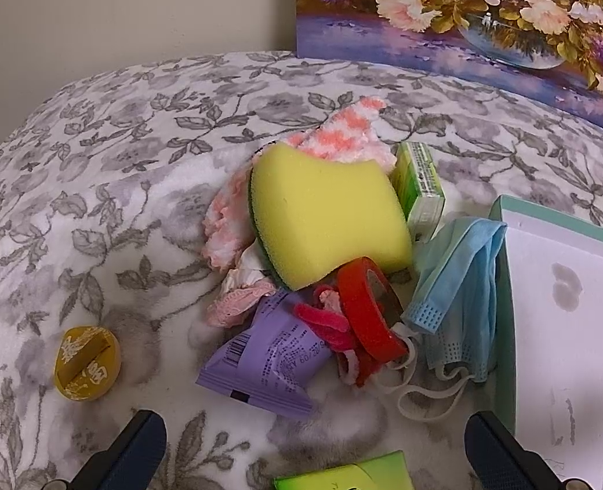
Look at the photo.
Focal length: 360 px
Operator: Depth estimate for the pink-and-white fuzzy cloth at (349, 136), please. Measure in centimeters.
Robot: 24.0 cm
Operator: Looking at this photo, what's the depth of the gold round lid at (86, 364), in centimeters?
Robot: 17.9 cm
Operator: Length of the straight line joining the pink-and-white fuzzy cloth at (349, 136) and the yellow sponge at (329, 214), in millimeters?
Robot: 88 mm
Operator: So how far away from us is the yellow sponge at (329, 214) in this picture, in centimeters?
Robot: 18.1 cm
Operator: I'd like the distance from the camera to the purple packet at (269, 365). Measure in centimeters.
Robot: 16.4 cm
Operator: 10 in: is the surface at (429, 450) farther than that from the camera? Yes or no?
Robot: no
